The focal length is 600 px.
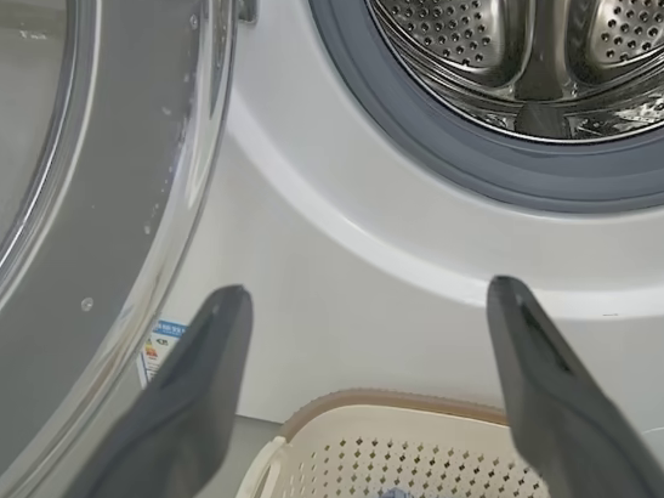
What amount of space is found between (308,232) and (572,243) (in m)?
0.172

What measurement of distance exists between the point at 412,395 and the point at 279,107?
0.767 ft

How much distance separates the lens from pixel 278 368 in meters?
0.495

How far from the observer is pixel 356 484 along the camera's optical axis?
49.2 centimetres

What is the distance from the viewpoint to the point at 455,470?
47.5 cm

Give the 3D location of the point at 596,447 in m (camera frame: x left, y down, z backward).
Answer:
(-0.032, 0.024, -0.073)

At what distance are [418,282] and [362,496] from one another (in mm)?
200

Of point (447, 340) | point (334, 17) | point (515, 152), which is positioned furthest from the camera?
point (447, 340)

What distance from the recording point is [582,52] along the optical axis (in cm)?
56.3

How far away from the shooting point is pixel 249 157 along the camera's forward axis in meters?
0.364

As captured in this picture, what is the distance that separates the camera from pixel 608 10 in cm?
52.9

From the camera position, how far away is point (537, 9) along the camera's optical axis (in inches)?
21.55

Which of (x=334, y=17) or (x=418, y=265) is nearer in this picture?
(x=334, y=17)

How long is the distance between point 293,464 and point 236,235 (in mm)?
164

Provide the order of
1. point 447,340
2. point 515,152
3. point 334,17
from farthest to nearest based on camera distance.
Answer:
point 447,340 > point 515,152 > point 334,17

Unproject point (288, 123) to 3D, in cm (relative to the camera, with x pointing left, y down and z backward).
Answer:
(2.6, -7.5, -35.7)

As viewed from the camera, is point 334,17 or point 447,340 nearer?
point 334,17

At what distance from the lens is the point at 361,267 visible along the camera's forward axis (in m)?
0.404

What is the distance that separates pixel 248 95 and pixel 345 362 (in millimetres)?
224

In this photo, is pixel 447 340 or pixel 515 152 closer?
pixel 515 152

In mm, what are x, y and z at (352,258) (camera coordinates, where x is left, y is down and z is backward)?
(-14, 6, -401)

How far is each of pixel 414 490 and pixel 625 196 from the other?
0.951 ft

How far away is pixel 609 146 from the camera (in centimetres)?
35.4
